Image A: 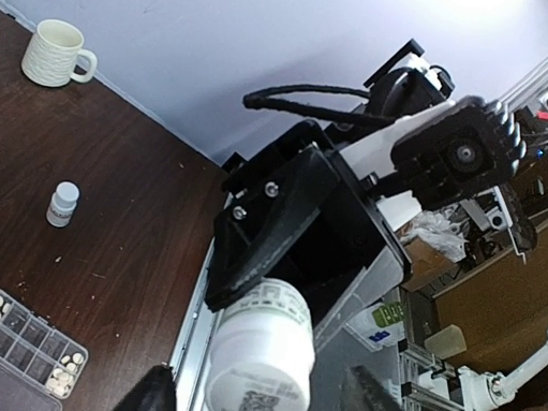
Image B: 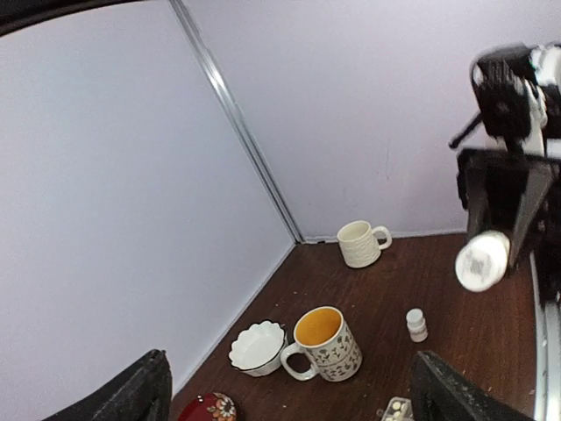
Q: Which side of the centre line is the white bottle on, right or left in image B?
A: right
